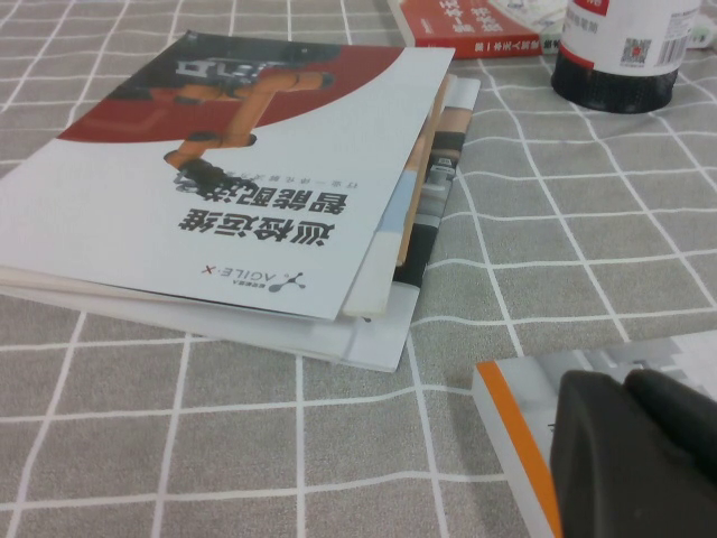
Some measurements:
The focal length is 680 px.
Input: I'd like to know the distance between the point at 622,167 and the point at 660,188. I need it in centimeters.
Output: 2.7 cm.
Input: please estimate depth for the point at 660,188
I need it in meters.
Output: 0.386 m.
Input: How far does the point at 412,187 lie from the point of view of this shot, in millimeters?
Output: 354 mm.
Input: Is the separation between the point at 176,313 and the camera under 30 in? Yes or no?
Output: Yes.
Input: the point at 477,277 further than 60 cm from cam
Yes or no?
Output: No.
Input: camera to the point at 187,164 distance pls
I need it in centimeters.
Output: 37.9 cm.
